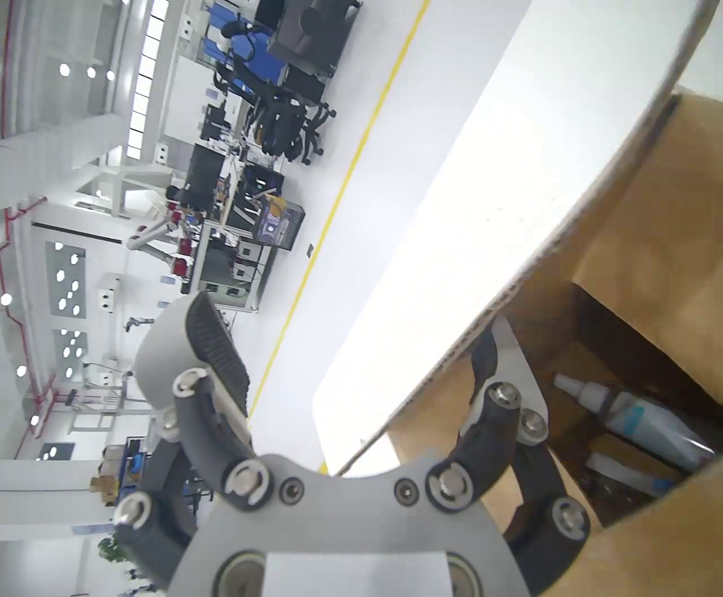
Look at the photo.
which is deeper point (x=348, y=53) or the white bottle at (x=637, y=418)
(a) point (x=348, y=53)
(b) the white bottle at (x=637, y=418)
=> a
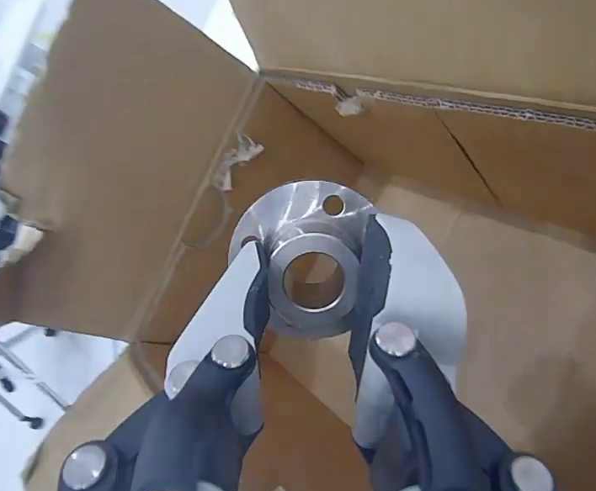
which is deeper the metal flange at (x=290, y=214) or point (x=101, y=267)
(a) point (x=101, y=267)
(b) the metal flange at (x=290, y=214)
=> a
